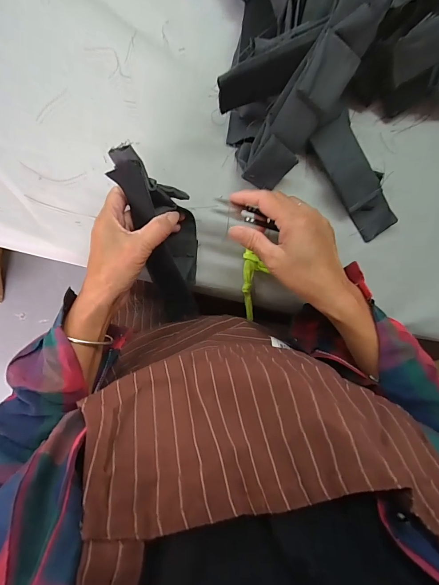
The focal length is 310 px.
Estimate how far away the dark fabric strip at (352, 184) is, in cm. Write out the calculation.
Endpoints: (326, 125), (386, 230)
Real size: about 14.1 cm
Size in pixels = sqrt((386 - 326)^2 + (230 - 125)^2) = 121 px
Distance from the camera = focal length * real size / size in pixels = 310 * 14.1 / 121 = 36.1 cm
